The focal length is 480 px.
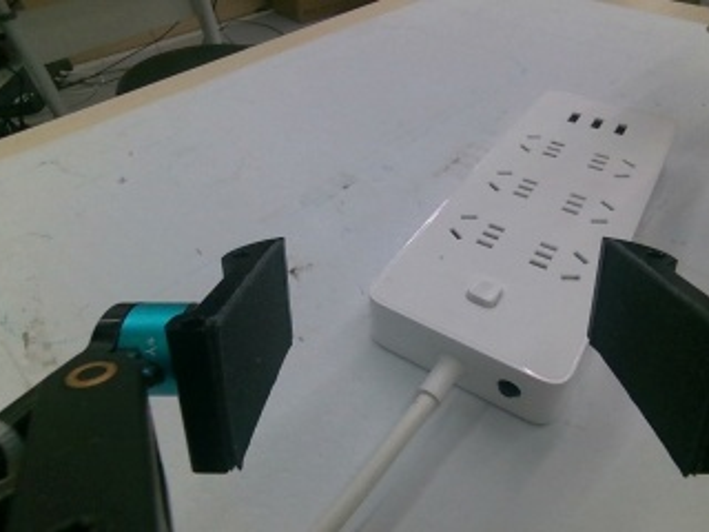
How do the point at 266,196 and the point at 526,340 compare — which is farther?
the point at 266,196

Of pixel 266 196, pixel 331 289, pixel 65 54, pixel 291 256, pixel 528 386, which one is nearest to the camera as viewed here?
pixel 528 386

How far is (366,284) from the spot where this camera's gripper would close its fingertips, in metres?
0.131

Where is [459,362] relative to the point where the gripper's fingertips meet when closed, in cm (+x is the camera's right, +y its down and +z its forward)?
(2.1, 3.0, 7.2)

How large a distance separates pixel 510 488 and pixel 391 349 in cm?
7.3

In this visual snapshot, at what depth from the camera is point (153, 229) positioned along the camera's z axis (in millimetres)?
290

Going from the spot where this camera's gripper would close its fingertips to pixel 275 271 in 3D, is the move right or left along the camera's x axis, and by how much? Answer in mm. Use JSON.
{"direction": "left", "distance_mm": 36}

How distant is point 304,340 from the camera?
223 mm

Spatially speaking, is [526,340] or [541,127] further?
[541,127]

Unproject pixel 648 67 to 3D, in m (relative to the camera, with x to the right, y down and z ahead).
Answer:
(0.252, -0.171, 0.390)

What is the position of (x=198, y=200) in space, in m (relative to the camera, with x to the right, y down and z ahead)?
(-0.096, -0.040, 0.307)

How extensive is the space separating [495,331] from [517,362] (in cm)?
1.5

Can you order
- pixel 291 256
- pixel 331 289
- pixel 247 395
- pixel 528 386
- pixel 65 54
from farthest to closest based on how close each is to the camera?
1. pixel 65 54
2. pixel 291 256
3. pixel 331 289
4. pixel 528 386
5. pixel 247 395

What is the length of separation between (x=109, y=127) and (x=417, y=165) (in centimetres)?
24.1

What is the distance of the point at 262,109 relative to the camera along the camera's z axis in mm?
387

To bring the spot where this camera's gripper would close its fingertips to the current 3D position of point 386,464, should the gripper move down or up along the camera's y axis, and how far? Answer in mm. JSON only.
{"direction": "down", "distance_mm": 61}

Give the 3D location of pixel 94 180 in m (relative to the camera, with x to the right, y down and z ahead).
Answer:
(-0.171, -0.056, 0.334)

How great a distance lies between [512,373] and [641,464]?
0.192ft

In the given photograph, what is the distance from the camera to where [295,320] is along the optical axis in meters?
0.231

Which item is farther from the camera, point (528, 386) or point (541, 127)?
point (541, 127)

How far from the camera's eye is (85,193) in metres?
0.323

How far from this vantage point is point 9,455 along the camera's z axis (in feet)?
0.220

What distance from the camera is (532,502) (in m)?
0.162

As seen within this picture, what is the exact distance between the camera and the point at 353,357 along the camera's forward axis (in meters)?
0.213

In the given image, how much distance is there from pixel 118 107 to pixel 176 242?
203 millimetres

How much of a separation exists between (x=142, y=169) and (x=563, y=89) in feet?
1.057

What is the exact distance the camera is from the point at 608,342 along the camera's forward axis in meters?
0.103
